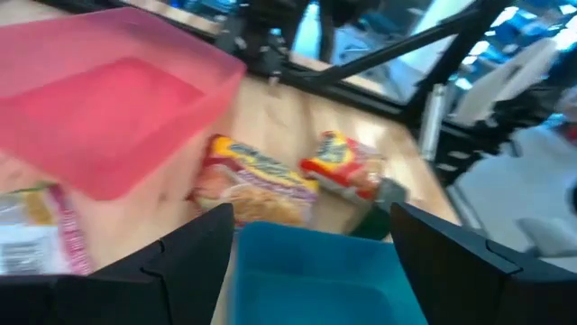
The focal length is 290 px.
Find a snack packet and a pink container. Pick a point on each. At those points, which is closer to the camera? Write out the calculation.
Snack packet: at (245, 180), depth ≈ 27.8 cm
Pink container: at (119, 88), depth ≈ 37.5 cm
Comparison: 27.8 < 37.5
Answer: snack packet
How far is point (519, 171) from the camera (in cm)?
284.0
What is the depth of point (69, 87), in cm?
34.4
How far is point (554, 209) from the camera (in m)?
2.492
